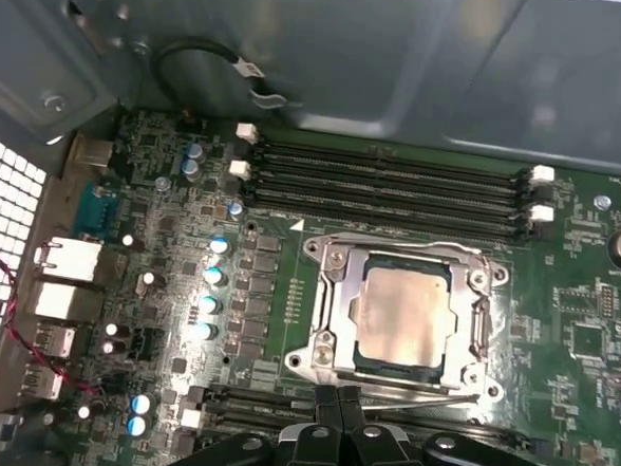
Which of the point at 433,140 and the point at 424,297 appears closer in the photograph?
the point at 424,297

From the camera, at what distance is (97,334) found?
0.197 m

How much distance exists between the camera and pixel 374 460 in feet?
0.319

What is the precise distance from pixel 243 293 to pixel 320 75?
10.7 cm

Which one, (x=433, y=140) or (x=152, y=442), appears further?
(x=433, y=140)

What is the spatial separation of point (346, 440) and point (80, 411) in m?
0.129

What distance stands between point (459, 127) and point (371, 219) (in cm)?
6.2

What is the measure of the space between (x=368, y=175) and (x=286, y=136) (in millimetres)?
48

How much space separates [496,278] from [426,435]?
8.3 centimetres

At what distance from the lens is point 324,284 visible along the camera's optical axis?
0.201 meters

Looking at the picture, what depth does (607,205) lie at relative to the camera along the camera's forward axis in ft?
0.703

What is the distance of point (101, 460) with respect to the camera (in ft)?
0.607

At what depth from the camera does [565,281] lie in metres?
0.206

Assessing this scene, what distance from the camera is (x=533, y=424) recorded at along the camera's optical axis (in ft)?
0.623

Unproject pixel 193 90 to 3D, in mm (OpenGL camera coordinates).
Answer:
(-57, 69, -205)

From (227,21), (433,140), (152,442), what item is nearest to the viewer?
(227,21)

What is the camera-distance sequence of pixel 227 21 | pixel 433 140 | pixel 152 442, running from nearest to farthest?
pixel 227 21 → pixel 152 442 → pixel 433 140

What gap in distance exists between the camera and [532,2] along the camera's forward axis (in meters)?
0.130

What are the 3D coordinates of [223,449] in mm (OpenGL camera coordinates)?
(-22, -54, -103)

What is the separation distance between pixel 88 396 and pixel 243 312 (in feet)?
0.260

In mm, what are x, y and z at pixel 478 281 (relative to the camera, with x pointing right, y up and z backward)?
(81, -23, -200)

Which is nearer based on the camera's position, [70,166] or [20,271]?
[20,271]

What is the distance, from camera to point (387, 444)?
0.106 m
